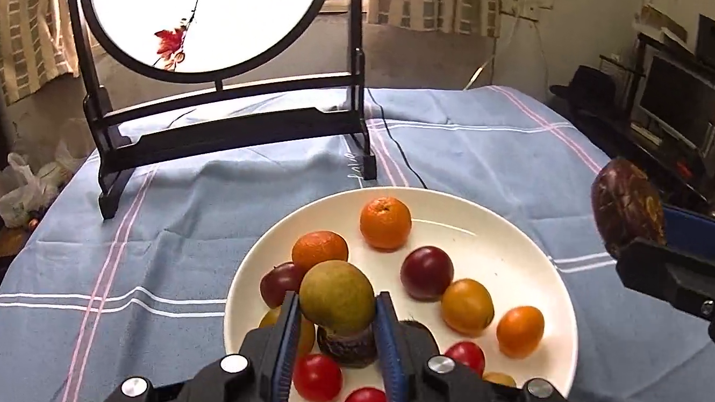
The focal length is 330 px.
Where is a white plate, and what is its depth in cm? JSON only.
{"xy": [488, 249], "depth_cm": 27.8}
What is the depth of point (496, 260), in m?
0.270
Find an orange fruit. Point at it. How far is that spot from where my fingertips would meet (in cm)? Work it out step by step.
Where the fingertips would meet: at (335, 306), depth ≈ 13.1 cm
Orange fruit: at (384, 220), depth ≈ 27.1 cm
Ahead = object depth - fingertip depth = 27.1 - 13.1 = 14.0 cm
Right of the fingertips ≈ 4.0 cm
Down from the fingertips ≈ -3.5 cm
Distance = sqrt(ahead^2 + right^2 + down^2) = sqrt(14.0^2 + 4.0^2 + (-3.5)^2) = 15.0 cm
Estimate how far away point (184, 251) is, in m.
0.299
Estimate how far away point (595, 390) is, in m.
0.161
